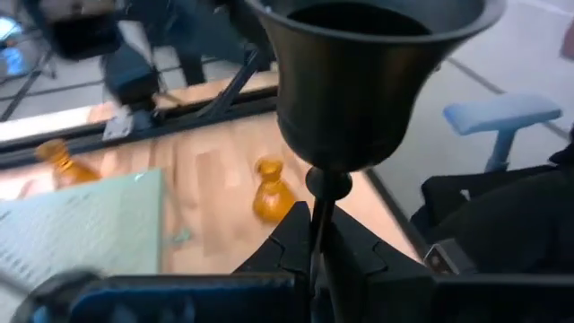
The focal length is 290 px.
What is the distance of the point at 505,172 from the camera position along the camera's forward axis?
773 mm

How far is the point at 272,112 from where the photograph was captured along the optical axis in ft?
2.144

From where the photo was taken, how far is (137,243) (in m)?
0.269

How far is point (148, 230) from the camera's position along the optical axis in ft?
0.919

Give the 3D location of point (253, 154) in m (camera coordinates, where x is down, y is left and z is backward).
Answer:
(-0.017, 0.069, -0.554)

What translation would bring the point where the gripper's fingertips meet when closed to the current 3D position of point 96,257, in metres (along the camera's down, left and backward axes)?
(0.065, 0.185, -0.151)

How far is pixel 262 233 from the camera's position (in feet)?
1.415

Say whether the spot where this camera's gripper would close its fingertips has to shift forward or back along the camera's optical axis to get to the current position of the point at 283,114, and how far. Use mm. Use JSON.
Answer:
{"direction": "back", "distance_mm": 34}

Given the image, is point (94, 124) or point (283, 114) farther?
point (94, 124)

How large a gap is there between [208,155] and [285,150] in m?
0.148

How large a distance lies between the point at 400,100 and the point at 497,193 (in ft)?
2.371

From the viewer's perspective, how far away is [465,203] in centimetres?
65.8

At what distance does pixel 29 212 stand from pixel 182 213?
0.191 m

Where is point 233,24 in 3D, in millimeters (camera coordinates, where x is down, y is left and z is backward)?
(-105, 42, -219)

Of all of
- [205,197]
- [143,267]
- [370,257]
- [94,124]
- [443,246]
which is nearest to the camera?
[370,257]

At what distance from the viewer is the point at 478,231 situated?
1.899ft

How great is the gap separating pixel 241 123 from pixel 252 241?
29.3 centimetres

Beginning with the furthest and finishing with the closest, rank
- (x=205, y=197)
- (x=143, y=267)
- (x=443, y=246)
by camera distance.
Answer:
(x=205, y=197) → (x=443, y=246) → (x=143, y=267)

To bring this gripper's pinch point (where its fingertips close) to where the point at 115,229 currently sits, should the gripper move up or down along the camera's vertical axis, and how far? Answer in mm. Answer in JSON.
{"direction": "down", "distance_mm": 45}

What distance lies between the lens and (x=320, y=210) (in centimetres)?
9.1

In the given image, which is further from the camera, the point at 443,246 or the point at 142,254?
the point at 443,246

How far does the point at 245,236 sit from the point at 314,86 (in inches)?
15.45

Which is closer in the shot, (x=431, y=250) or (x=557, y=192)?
(x=431, y=250)

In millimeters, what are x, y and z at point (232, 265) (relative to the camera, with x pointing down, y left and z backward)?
(139, 78, -397)

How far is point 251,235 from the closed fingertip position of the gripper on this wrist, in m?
0.338

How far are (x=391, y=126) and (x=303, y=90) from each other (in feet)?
0.077

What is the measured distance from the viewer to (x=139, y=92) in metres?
0.540
